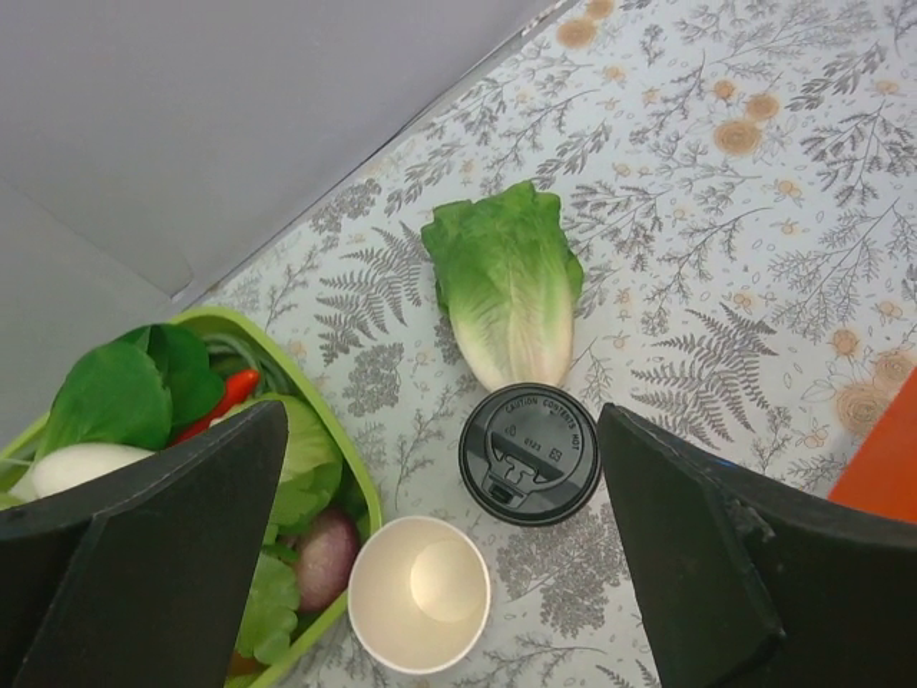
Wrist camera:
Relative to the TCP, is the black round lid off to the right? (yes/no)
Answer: Yes.
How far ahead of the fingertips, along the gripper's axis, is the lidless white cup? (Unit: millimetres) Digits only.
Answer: 48
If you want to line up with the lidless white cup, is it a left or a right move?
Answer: left
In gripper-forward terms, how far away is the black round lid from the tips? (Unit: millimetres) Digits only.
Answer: 93
